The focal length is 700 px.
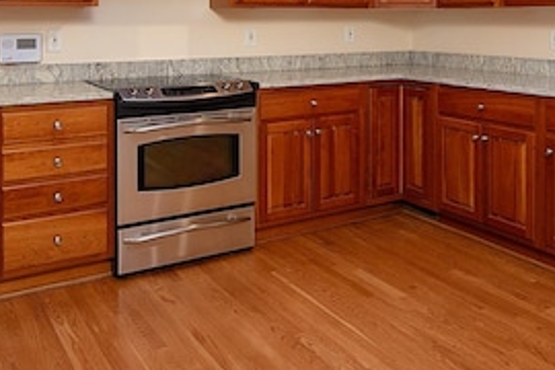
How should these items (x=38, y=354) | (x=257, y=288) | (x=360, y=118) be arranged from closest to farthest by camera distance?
(x=38, y=354)
(x=257, y=288)
(x=360, y=118)

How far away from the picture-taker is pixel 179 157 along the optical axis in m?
3.66

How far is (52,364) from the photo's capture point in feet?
9.10

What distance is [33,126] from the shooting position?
3.27 m

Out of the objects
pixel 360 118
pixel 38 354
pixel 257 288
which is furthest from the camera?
pixel 360 118

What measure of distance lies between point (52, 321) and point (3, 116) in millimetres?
927

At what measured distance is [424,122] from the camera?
169 inches

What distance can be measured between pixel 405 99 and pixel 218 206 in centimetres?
142

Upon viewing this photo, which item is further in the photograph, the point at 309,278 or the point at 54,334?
the point at 309,278

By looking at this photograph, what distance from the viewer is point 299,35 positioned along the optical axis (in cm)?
462

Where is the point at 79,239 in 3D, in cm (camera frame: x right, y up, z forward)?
(-95, -24, 350)

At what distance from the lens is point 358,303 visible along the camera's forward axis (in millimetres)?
3267

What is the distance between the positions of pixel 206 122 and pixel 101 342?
4.06 feet

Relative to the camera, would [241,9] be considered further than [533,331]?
Yes

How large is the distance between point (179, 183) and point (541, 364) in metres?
1.93

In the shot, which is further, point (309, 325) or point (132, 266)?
point (132, 266)

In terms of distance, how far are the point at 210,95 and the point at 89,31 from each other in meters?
0.84

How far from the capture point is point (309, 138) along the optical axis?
4124 millimetres

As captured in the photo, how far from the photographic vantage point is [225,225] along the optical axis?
12.7 feet

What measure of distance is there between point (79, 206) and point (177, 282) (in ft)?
1.99

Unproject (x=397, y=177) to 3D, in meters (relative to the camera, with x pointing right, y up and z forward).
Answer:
(0.79, 0.06, 4.54)

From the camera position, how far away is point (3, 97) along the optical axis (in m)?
3.36

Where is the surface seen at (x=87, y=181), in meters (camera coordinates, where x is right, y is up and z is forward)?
(-0.91, 0.03, 3.46)
